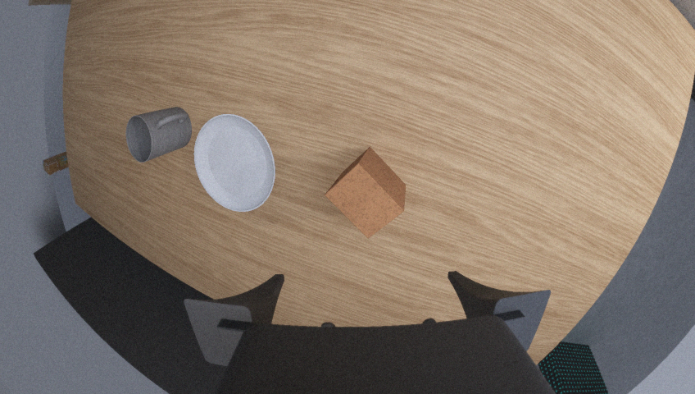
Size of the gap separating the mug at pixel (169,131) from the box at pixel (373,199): 25.9 cm
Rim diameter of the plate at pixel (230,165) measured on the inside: 15.7 cm
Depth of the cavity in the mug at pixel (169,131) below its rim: 8.8 cm
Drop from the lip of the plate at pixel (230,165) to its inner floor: 1.4 cm
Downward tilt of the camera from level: 64°
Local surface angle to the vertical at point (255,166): 90°
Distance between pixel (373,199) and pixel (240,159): 23.7 cm
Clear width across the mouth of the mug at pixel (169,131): 7.4 cm
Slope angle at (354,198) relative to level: 0°
